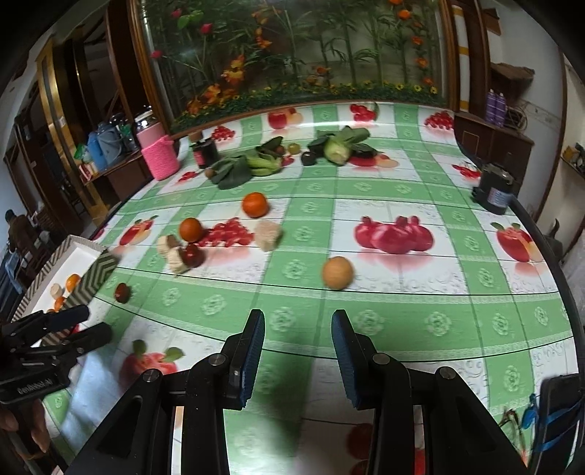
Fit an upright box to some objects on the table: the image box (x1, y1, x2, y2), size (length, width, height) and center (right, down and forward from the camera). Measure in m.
1. light brown round ball: [322, 256, 354, 290]; [0.024, 0.020, 0.023]; [0.037, 0.031, 0.180] m

